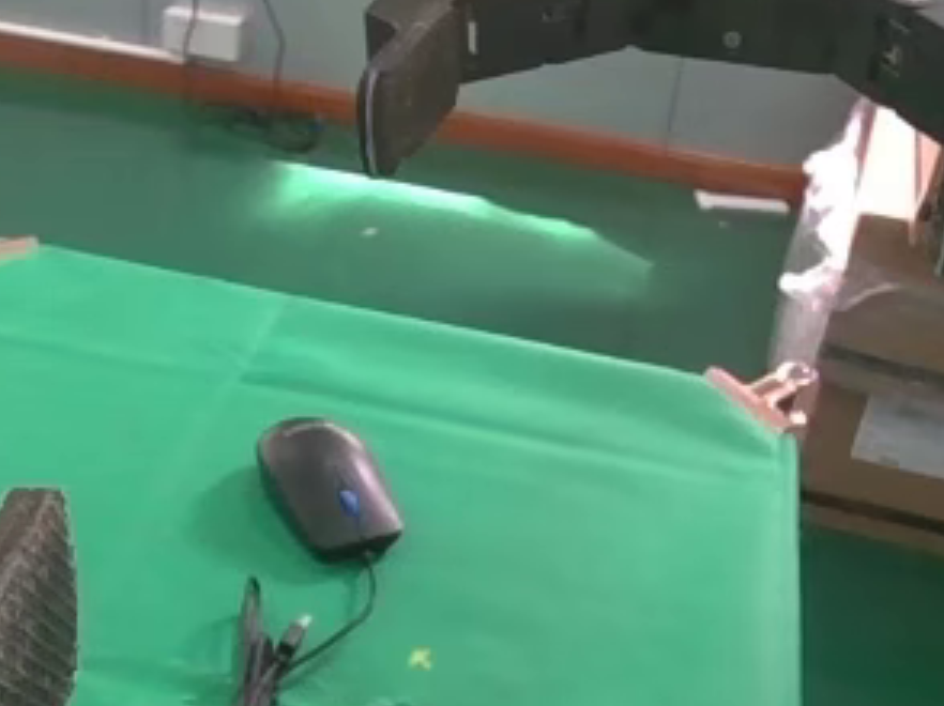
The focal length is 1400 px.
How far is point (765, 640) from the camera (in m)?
0.704
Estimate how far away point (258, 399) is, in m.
0.847
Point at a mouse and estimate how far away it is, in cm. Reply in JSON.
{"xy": [325, 479], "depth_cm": 74.4}
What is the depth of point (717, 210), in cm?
282.8
